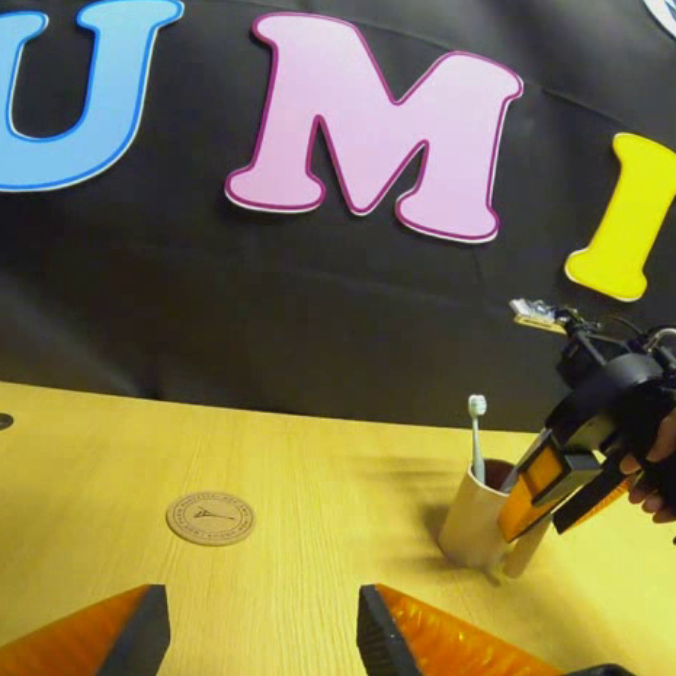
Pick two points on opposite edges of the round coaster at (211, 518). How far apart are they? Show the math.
Actual size ~ 9.3 cm
Edge pixels: (166, 518), (255, 518)
Apparent size = 255 - 166 = 89 px
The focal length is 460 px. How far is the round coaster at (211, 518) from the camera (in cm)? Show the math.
Distance from the camera = focal length * actual size / apparent size = 460 * 9.3 / 89 = 48.1 cm
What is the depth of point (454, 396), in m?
0.69
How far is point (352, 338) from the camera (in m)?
0.64
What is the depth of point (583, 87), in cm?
41.8
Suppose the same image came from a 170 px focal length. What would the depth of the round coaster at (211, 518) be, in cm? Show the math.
Distance from the camera = focal length * actual size / apparent size = 170 * 9.3 / 89 = 17.8 cm
